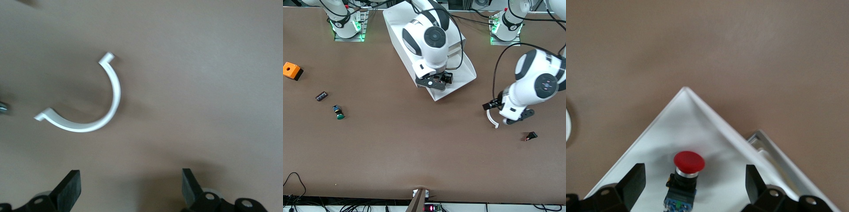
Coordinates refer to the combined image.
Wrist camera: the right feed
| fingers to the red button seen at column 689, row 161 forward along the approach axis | 4.0 cm |
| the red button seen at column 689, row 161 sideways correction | left 1.2 cm |
